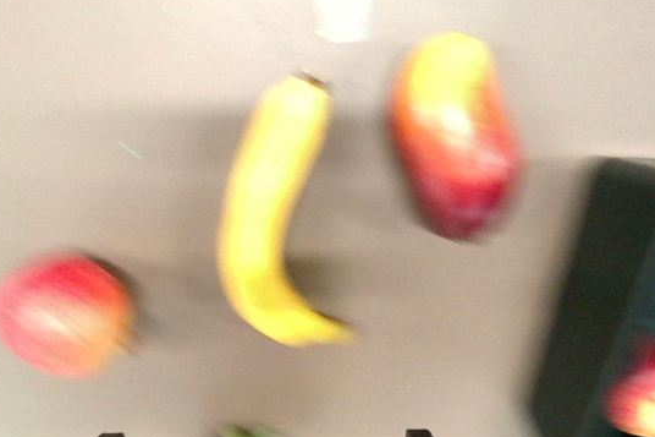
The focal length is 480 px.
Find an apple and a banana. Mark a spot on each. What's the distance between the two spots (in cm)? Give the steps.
Apple: pixel (651, 394), depth ≈ 32.0 cm
Banana: pixel (270, 220), depth ≈ 29.4 cm
Gap in the image plane ≈ 28.3 cm
Depth gap = 32.0 - 29.4 = 2.6 cm
Total distance = √(gap in the image plane² + depth gap²) = √(28.3² + 2.6²) = 28.4 cm
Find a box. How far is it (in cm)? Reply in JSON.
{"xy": [606, 331], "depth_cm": 28.8}
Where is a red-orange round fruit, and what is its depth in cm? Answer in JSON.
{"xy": [62, 315], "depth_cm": 29.3}
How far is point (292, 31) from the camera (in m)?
0.284
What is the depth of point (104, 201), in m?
0.327
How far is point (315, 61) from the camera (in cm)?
29.1
